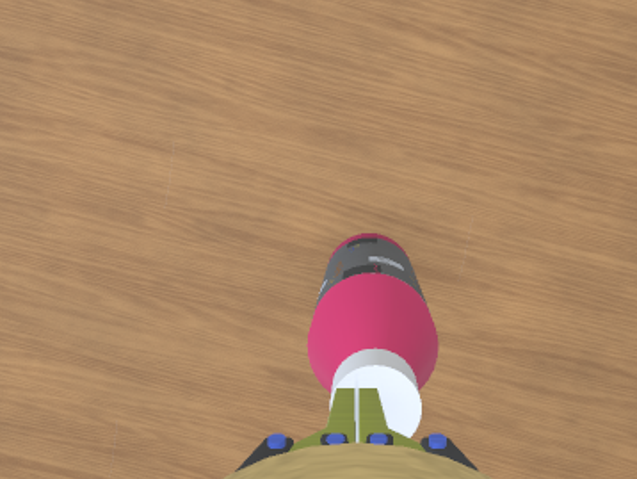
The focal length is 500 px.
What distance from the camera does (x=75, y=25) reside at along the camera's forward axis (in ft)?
1.012

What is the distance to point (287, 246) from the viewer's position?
1.065 ft

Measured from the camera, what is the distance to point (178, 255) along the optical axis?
0.332 metres

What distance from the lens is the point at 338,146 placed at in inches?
12.16

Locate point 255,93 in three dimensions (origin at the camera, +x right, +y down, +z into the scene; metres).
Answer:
(-0.039, -0.091, 0.307)

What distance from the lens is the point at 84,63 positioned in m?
0.313

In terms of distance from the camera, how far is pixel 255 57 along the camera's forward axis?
0.303m

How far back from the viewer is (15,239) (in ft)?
1.115

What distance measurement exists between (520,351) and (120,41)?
32.1 centimetres

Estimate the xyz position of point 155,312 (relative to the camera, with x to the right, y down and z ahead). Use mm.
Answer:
(-107, 47, 341)

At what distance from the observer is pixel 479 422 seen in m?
0.337
